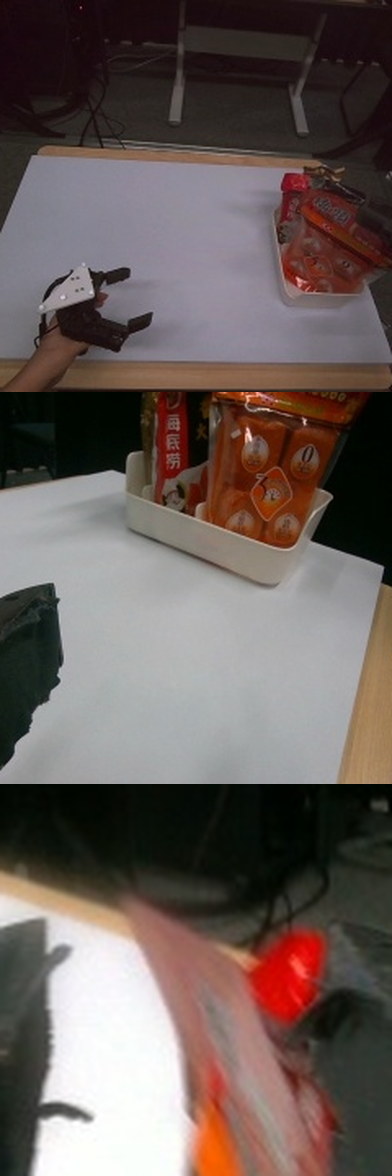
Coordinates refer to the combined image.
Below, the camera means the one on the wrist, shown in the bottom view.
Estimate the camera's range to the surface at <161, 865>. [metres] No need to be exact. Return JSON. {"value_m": 1.83}
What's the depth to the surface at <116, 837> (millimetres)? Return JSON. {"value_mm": 1754}
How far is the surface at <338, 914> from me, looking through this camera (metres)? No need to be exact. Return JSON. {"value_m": 1.93}
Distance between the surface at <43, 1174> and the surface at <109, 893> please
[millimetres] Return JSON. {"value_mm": 1440}
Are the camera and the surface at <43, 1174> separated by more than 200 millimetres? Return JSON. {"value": true}
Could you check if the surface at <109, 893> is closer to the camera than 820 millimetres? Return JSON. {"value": false}
